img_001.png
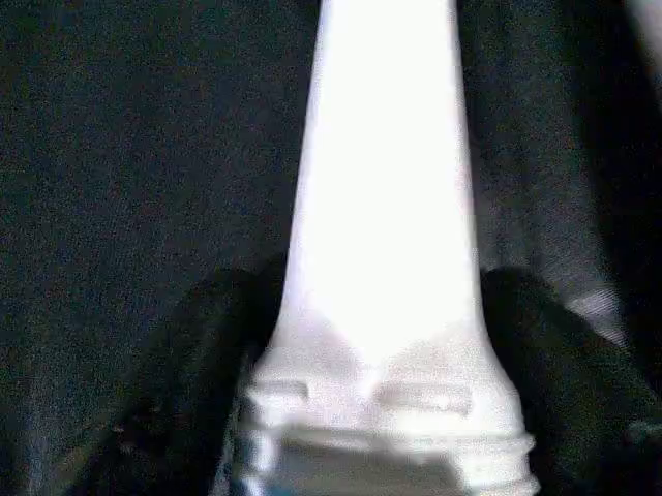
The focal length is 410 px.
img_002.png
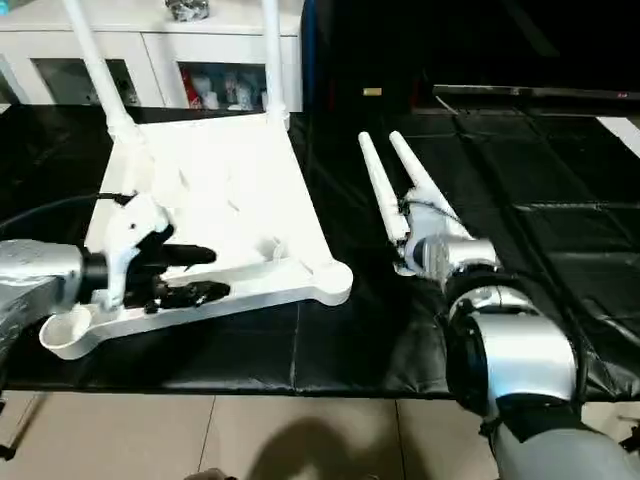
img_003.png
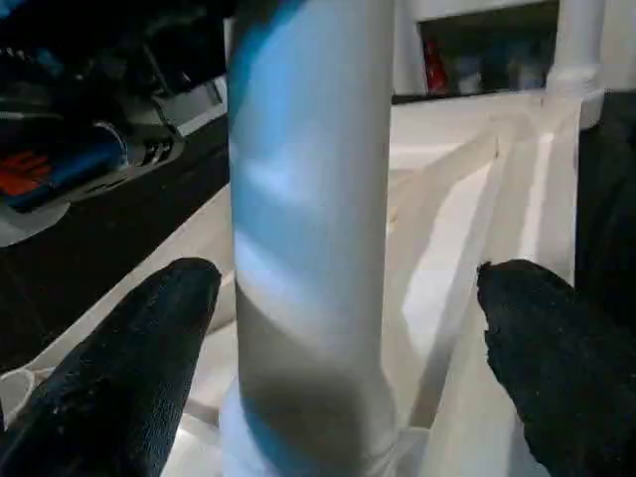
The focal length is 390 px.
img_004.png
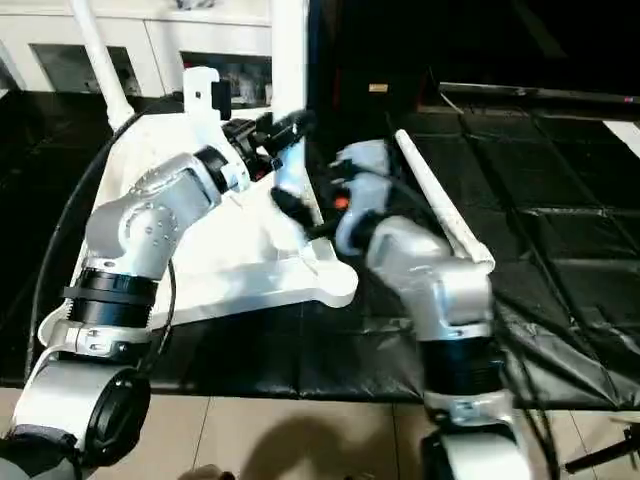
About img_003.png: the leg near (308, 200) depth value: 84 mm
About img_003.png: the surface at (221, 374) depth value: 271 mm
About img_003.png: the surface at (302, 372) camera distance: 95 mm
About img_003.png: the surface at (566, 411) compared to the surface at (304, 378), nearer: the surface at (566, 411)
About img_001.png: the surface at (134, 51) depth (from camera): 145 mm
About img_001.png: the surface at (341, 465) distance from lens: 64 mm
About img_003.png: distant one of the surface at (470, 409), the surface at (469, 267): the surface at (469, 267)
